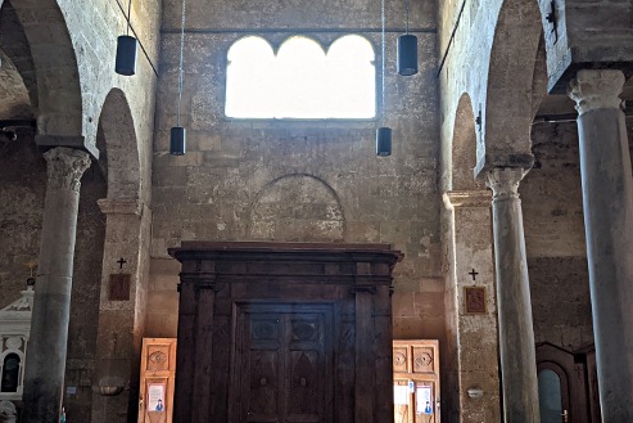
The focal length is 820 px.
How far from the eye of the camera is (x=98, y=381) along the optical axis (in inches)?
557

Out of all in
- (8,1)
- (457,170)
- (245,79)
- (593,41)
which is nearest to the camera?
(593,41)

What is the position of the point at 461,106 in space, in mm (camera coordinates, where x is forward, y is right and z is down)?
(13136, 2322, -1686)

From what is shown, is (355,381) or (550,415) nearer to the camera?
(355,381)

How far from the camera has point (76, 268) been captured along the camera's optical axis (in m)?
16.1

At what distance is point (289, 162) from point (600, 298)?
32.1 ft

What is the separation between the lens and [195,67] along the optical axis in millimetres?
16183

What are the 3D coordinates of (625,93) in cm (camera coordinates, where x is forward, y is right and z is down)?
(1522, 572, -219)

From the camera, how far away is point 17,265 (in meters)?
16.2

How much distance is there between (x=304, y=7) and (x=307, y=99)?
1881 mm

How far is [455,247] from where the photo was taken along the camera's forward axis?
45.0 ft

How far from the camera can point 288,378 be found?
37.5ft

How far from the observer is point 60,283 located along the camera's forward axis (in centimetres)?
1038

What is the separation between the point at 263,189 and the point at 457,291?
4.33 m

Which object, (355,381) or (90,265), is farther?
(90,265)

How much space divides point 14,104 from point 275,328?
7.24 m

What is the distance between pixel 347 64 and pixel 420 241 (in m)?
3.89

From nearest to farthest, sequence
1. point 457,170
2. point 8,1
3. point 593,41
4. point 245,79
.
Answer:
point 593,41 → point 8,1 → point 457,170 → point 245,79

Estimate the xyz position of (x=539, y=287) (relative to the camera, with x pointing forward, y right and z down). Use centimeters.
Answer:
(1583, 429, 145)

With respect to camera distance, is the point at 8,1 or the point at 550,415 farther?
the point at 550,415

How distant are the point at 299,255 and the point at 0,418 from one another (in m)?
7.41

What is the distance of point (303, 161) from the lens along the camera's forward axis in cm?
1584

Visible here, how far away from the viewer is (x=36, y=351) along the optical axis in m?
10.2
